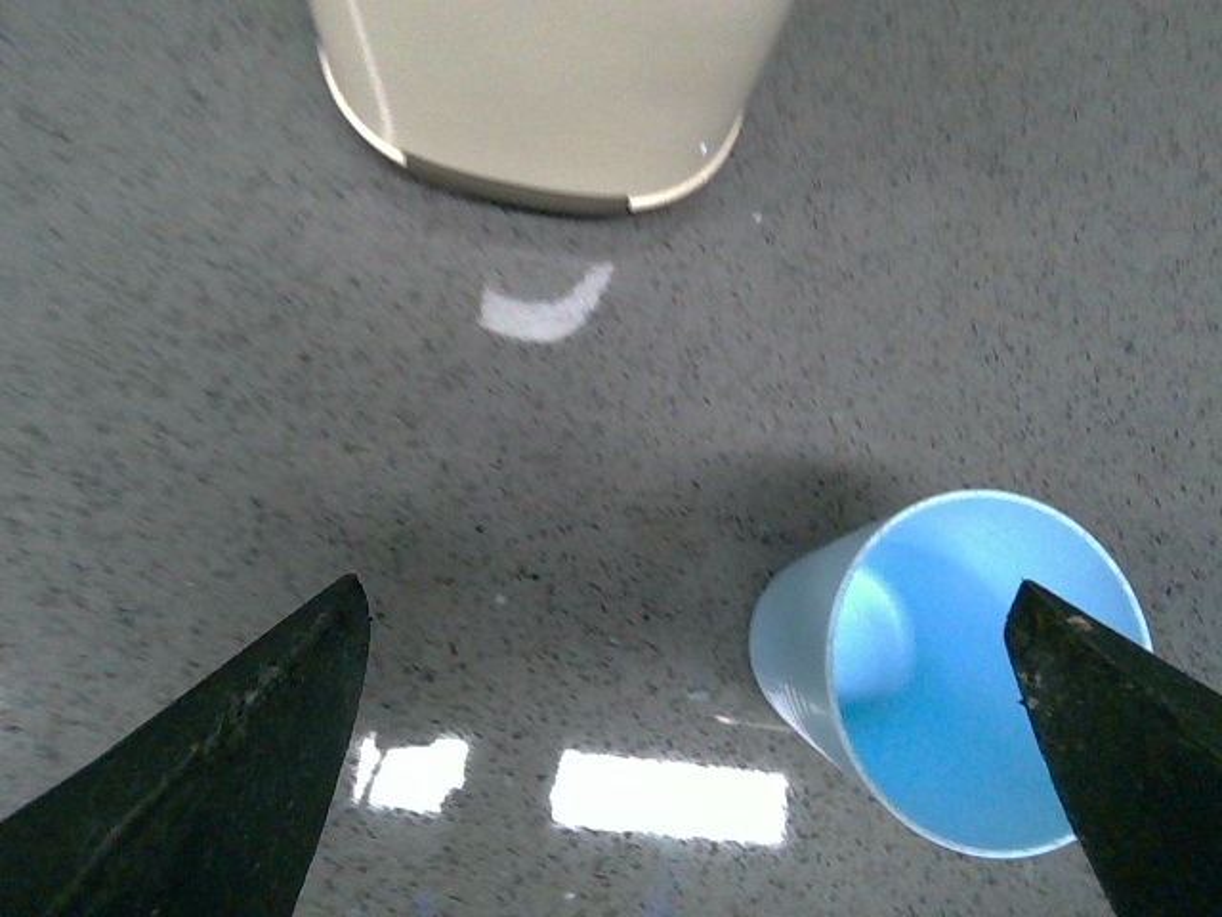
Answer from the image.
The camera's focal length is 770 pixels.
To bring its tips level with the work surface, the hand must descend 14.0cm.
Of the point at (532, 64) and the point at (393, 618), the point at (532, 64) is higher.
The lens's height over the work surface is 24.0cm.
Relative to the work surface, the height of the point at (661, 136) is 5.0cm.
